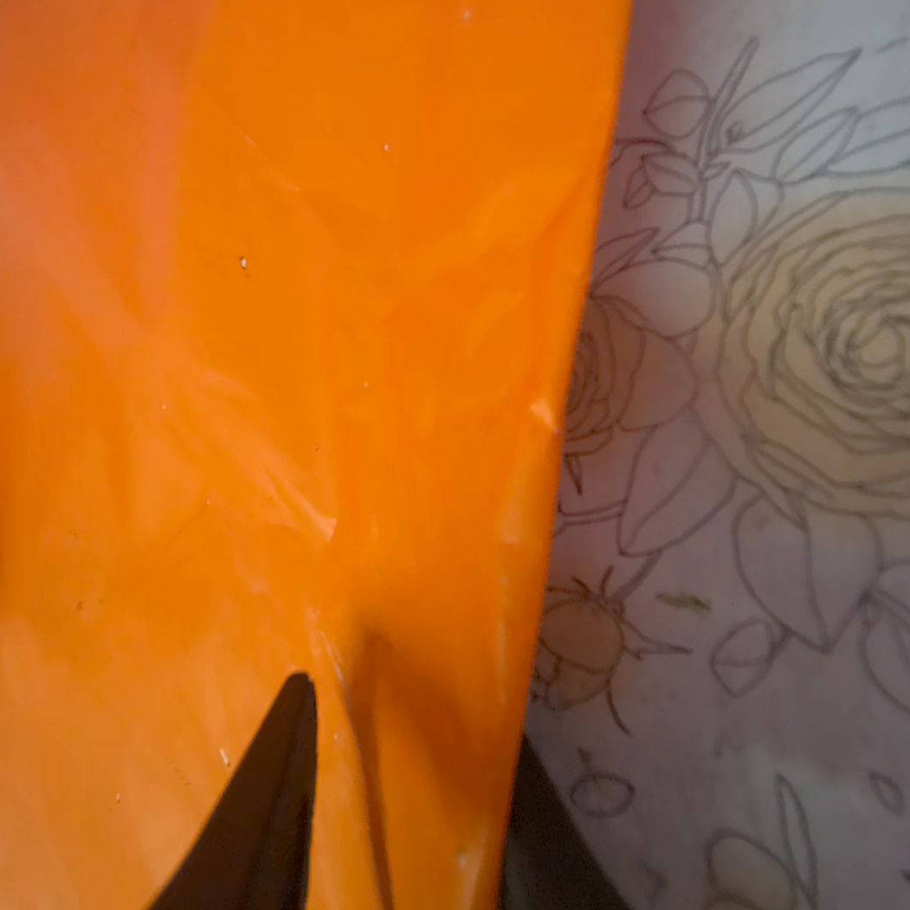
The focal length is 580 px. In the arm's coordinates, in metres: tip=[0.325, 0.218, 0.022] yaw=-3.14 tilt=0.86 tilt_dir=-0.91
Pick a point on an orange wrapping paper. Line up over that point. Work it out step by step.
Orange wrapping paper: at (204, 464)
Going straight down, the gripper lands at: (401, 701)
Error right in the image ≈ -0.045 m
Error up in the image ≈ 0.038 m
Image right, in the arm's axes = (cos(yaw), sin(yaw)) = (cos(-3.14), sin(-3.14)) = (-1.000, -0.002)
Image up, in the arm's axes = (-sin(yaw), cos(yaw)) = (0.002, -1.000)
Move = error right * image right + error up * image up = -0.045 * (-1.000, -0.002) + 0.038 * (0.002, -1.000) = (0.045, -0.038) m
Target = tip + move = (0.325, 0.218) + (0.045, -0.038) = (0.370, 0.180) m
Distance to move = sqrt(0.045^2 + (-0.038)^2) = 0.059 m
Already lined up (within 0.02 m)? 0.059 >= 0.02, so no
